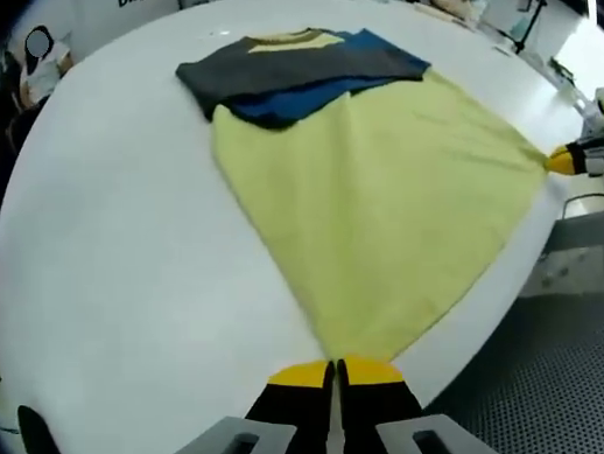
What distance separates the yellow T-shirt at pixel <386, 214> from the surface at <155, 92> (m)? 0.300 meters.
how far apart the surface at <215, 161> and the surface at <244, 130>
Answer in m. 0.038 meters.
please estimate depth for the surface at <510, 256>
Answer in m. 0.148 meters.
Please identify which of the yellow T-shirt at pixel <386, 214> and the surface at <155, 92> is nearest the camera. The yellow T-shirt at pixel <386, 214>.
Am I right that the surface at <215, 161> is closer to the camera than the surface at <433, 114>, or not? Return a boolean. True
